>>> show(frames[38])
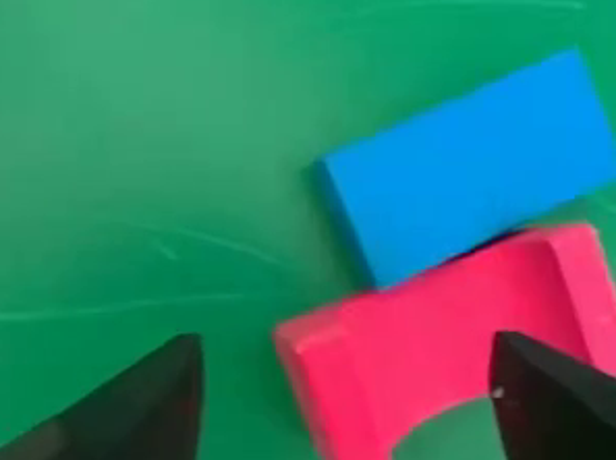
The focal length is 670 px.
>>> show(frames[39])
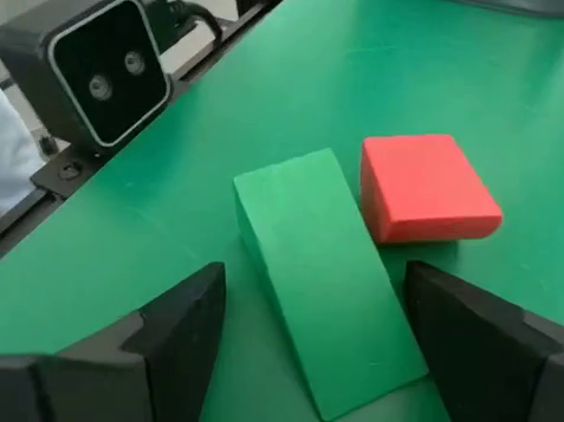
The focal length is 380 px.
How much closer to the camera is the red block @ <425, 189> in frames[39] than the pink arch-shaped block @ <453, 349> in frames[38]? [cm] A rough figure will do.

3cm

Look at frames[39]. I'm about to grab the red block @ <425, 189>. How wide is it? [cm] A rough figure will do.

about 3cm

